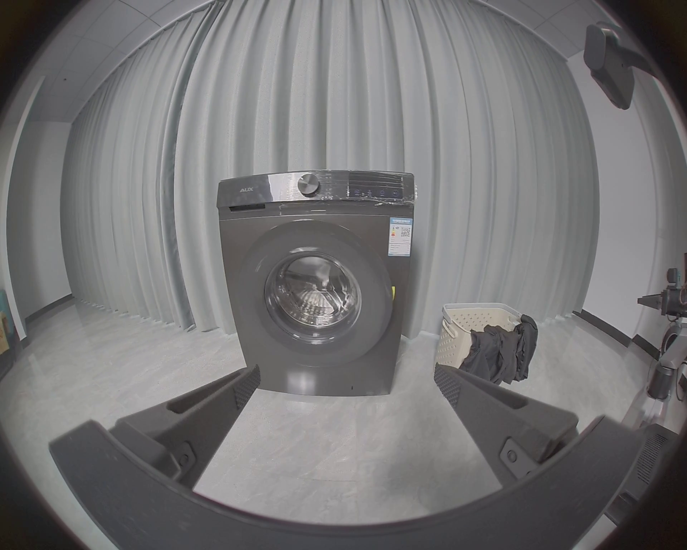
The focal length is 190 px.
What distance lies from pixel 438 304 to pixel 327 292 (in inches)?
30.72

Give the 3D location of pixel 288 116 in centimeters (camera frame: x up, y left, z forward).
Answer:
(88.2, 30.3, 81.8)

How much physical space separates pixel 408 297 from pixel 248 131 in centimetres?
132.6

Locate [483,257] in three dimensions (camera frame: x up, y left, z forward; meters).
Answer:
(0.100, -0.829, 0.938)

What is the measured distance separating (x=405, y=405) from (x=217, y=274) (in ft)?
3.932

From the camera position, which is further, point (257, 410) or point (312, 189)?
point (257, 410)

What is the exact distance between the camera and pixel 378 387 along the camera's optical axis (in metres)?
0.680

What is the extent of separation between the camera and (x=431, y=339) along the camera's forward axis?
110.1 cm

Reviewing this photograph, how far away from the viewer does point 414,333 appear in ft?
3.620

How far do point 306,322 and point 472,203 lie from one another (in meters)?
1.098

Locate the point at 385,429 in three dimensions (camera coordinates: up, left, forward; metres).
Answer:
(-0.569, -0.159, 0.558)

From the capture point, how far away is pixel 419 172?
0.853 meters

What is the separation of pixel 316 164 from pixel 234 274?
687 mm

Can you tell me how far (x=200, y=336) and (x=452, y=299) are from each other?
5.427 feet

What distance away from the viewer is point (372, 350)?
623mm

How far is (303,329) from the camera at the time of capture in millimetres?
649

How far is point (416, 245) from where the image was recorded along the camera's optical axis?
3.151 ft

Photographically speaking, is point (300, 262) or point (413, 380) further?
point (413, 380)

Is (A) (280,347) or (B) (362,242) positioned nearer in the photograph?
(B) (362,242)

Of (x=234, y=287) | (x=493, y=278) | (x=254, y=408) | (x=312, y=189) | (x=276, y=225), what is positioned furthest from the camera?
(x=493, y=278)

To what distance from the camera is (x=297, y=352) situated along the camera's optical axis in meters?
0.589

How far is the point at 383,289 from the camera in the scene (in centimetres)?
51.5

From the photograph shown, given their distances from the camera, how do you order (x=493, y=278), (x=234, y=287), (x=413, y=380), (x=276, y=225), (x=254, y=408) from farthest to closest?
(x=493, y=278)
(x=413, y=380)
(x=254, y=408)
(x=234, y=287)
(x=276, y=225)
